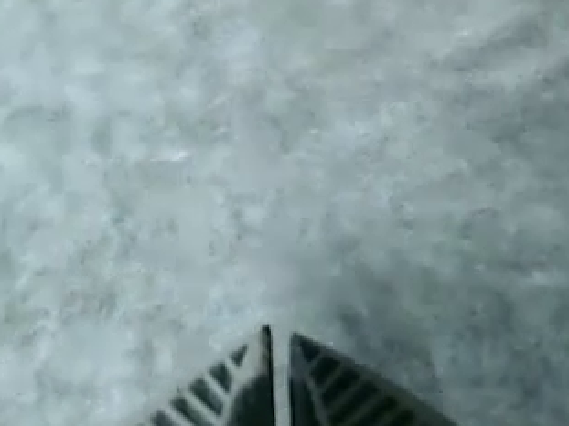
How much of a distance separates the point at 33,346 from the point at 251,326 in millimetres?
42

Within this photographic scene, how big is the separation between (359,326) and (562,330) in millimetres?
33

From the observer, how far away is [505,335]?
13.1 cm

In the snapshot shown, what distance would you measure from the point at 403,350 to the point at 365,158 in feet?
0.11

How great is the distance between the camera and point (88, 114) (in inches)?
6.39

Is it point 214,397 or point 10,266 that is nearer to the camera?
point 214,397

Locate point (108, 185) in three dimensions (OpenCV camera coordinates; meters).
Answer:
(-0.033, -0.005, 0.157)

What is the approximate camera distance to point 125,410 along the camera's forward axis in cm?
14.8

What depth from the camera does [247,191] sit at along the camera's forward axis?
0.15 metres

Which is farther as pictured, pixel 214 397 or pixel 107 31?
pixel 107 31

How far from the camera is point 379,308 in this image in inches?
5.40

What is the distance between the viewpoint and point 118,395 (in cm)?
14.9

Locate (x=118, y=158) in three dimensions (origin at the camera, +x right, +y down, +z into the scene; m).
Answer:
(-0.031, -0.010, 0.158)

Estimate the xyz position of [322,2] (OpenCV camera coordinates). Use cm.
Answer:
(0.7, -3.9, 15.2)

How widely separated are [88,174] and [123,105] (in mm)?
15

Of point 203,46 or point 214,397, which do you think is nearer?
point 214,397

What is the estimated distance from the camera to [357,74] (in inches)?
5.77

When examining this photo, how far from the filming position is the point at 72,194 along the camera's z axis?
0.16 meters

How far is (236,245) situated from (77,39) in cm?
5.5

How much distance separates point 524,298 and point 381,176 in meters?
0.03

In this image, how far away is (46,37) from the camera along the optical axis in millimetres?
170
